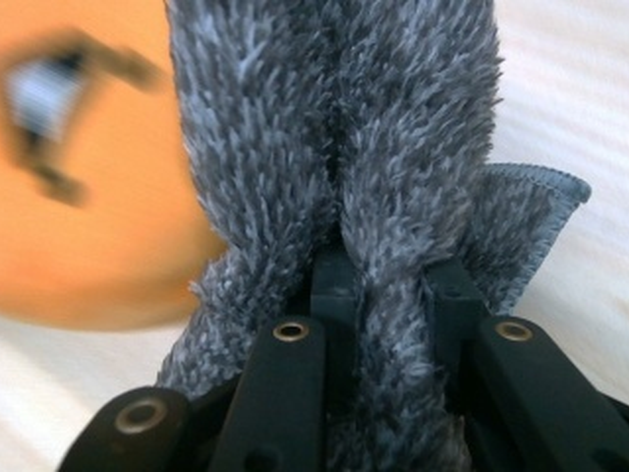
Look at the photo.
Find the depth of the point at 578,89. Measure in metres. 0.150 metres.
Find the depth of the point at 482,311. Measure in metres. 0.075 metres.
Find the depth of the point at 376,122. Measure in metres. 0.083 metres.
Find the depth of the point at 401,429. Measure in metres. 0.078 metres.
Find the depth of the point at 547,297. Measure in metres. 0.136 metres.
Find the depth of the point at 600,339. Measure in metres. 0.130 metres.
